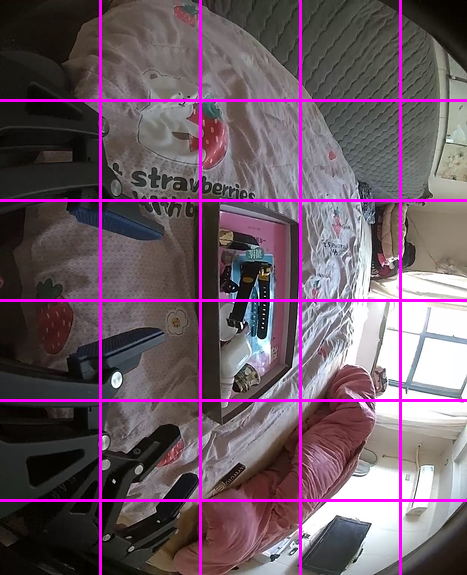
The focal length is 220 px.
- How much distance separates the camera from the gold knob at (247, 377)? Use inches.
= 11.8
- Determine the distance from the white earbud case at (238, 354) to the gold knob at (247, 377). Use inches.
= 2.1
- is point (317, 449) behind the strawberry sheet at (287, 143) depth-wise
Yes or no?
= Yes
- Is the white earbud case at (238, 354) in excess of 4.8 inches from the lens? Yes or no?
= Yes
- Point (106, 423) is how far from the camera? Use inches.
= 7.4
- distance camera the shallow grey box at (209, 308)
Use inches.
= 10.0
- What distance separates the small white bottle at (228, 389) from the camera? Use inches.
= 10.9
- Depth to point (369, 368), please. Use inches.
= 91.9
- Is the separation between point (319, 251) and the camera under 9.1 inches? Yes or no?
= No
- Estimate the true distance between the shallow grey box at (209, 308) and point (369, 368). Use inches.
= 125.4
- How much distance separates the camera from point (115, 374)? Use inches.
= 2.9
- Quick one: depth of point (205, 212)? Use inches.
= 9.6
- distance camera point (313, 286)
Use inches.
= 21.2
